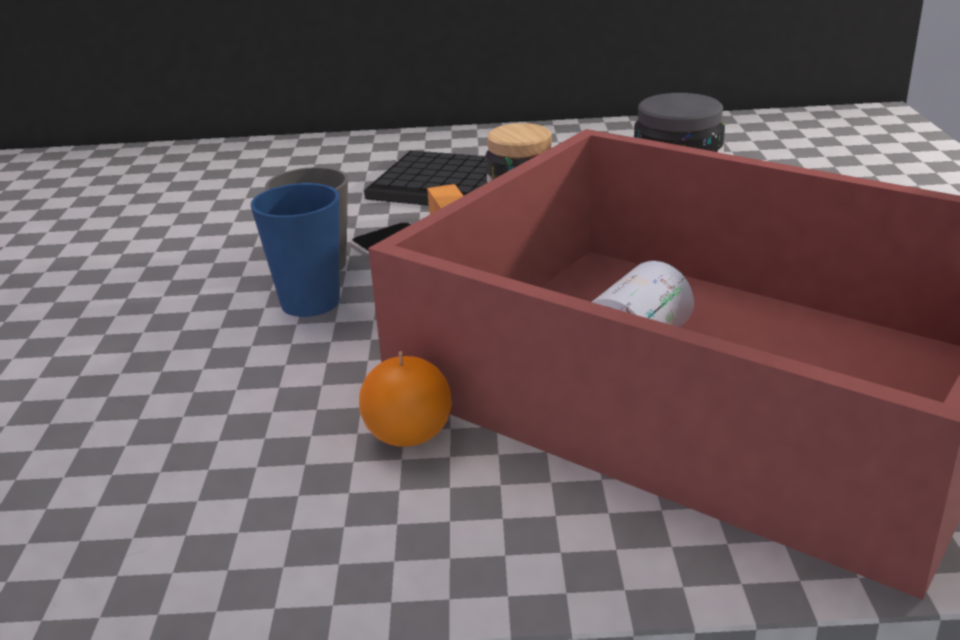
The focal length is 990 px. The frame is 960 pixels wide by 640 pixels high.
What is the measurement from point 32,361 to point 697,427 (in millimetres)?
558

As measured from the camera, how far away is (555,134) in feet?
4.164

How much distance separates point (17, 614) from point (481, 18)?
93.0 centimetres

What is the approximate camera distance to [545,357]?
2.124ft

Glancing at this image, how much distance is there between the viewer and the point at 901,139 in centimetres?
119.3

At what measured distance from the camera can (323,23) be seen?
1266mm

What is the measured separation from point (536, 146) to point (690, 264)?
7.04 inches

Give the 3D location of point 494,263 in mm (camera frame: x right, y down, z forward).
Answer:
(12, -47, 823)

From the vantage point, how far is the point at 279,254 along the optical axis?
2.751ft

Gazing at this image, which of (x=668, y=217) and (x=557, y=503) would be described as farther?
(x=668, y=217)

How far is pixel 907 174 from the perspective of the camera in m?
1.095

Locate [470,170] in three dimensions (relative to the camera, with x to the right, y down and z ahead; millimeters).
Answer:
(-11, -170, 1123)

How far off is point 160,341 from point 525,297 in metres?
0.371

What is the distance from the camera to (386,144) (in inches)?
49.86

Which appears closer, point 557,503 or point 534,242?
point 557,503

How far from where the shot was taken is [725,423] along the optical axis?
0.582 m

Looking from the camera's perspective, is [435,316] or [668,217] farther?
[668,217]

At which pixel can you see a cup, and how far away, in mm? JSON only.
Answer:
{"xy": [301, 245], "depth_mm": 831}
